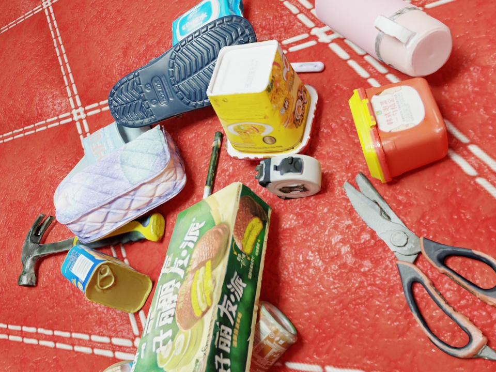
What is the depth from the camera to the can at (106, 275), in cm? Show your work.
Opposite edges: (62, 264), (147, 298)
True size parallel to the image plane: about 12.8 cm
Size in the image = sqrt((147 - 62)^2 + (298 - 264)^2) = 92 px
Focal length: about 470 px
Distance = focal length * true size / size in the image = 470 * 12.8 / 92 = 65.4 cm
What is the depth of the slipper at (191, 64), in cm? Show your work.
Opposite edges: (115, 122), (254, 31)
True size parallel to the image plane: about 25.2 cm
Size in the image = sqrt((254 - 115)^2 + (122 - 31)^2) = 166 px
Distance = focal length * true size / size in the image = 470 * 25.2 / 166 = 71.3 cm
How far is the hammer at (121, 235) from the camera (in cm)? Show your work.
Opposite edges: (19, 275), (165, 222)
True size parallel to the image plane: about 25.4 cm
Size in the image = sqrt((165 - 19)^2 + (275 - 222)^2) = 155 px
Distance = focal length * true size / size in the image = 470 * 25.4 / 155 = 77.0 cm
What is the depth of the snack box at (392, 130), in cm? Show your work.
Opposite edges: (360, 88), (388, 182)
True size parallel to the image plane: about 10.2 cm
Size in the image = sqrt((388 - 360)^2 + (182 - 88)^2) = 98 px
Distance = focal length * true size / size in the image = 470 * 10.2 / 98 = 48.9 cm
